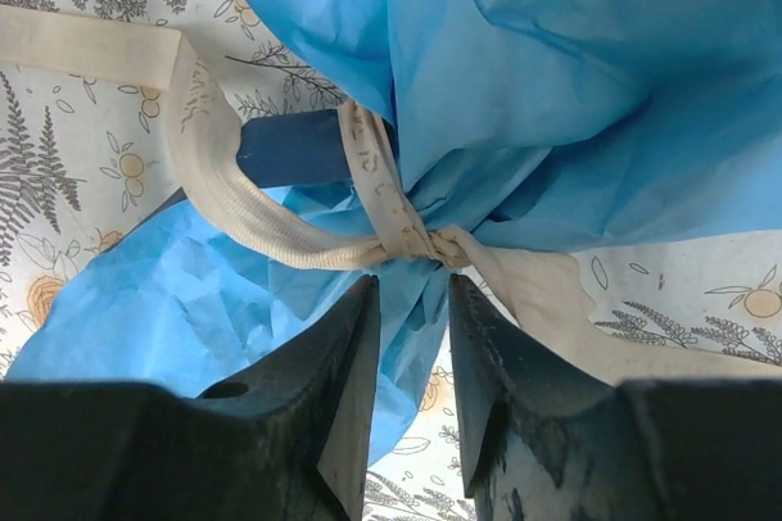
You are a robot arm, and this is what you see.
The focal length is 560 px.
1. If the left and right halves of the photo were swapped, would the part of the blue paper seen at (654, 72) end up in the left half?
yes
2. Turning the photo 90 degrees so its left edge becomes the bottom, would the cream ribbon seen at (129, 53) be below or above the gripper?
below
